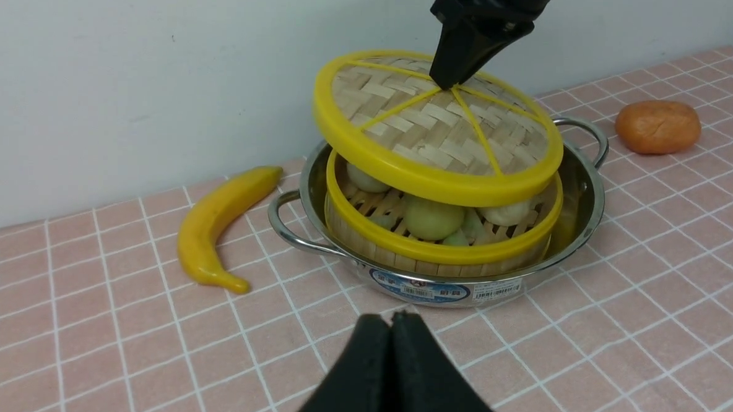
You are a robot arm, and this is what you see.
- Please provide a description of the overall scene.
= A black gripper holds a woven lid with a yellow rim, tilted above a matching steamer basket that sits in a two-handled metal pan and contains several pale, rounded items. The pan stands on a pinkish tiled surface against a plain, light wall. A yellow banana lies to the left of the pan, and a brown, bread-like item lies to the right.
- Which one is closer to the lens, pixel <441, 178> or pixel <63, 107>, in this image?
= pixel <441, 178>
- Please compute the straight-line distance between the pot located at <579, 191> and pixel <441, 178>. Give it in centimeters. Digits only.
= 20.0
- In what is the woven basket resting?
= In the two-handled metal pan.
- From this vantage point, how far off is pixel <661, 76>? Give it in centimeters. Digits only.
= 82.1
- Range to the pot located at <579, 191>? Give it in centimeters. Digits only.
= 51.9
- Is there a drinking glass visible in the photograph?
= No, there is no drinking glass visible.
